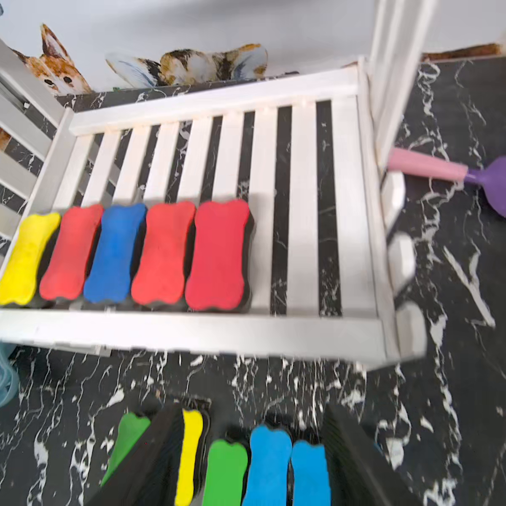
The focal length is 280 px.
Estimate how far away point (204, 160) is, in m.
0.245
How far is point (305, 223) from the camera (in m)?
0.196
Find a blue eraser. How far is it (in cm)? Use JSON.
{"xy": [107, 285], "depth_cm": 19.3}
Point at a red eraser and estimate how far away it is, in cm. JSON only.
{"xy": [216, 289], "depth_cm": 17.6}
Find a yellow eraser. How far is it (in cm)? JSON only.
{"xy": [39, 225], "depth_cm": 23.0}
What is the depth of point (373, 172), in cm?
18.6
